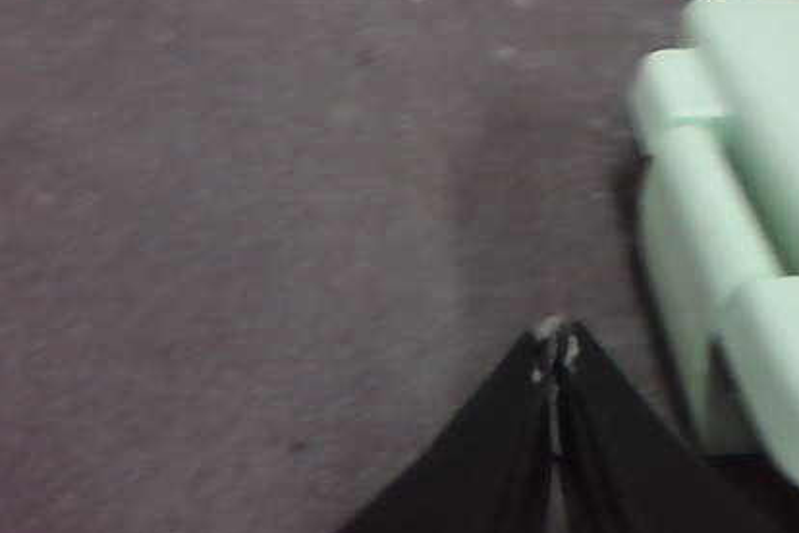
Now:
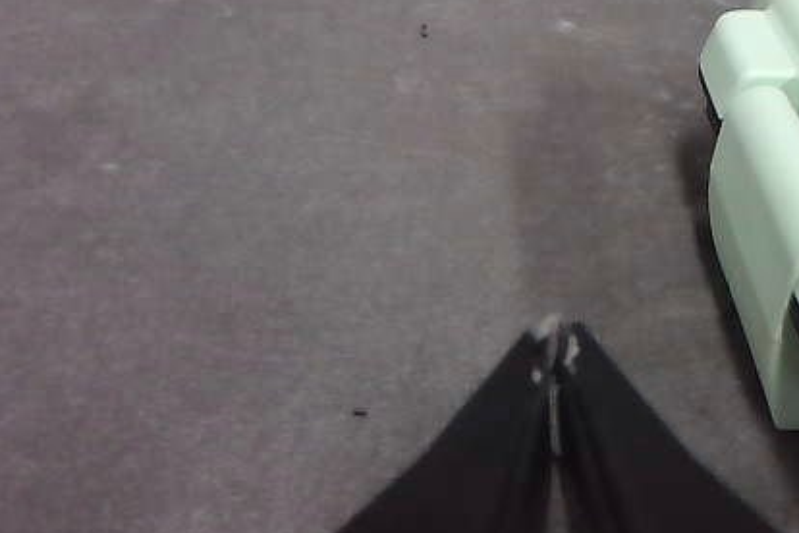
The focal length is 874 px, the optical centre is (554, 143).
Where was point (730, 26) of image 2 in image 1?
[656, 65]
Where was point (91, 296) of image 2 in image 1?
[27, 333]
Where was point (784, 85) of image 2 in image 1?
[708, 126]
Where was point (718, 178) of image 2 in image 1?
[648, 212]
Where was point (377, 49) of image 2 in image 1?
[317, 75]
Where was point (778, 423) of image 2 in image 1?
[706, 450]
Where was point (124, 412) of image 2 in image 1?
[62, 451]
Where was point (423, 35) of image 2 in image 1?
[363, 62]
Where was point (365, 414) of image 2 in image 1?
[304, 447]
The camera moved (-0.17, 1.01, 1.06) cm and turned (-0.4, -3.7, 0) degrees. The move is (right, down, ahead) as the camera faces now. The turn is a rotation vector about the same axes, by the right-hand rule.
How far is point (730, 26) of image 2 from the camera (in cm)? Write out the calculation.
Same point in image 1: (656, 65)
Lens distortion: small
Without the rotation = (656, 65) rotated by (0.4, 3.7, 0) degrees = (714, 58)
Shift in y = 58 - 26 = 32 px
Pixels from centre = 58 - 143 = -85 px
Depth = (focal length × move down - pixels from centre × move ahead) / shift = (874 × 1.01 - (-85) × 1.06) / 32 = (882.74 - (-90.1)) / 32 = 972.84 / 32 = 30.4 cm
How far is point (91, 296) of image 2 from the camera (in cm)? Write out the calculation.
Same point in image 1: (27, 333)
Lens distortion: small
Without the rotation = (27, 333) rotated by (0.4, 3.7, 0) degrees = (102, 320)
Shift in y = 320 - 296 = 24 px
Pixels from centre = 320 - 143 = 177 px
Depth = (focal length × move down - pixels from centre × move ahead) / shift = (874 × 1.01 - 177 × 1.06) / 24 = (882.74 - 187.62) / 24 = 695.12 / 24 = 29.0 cm
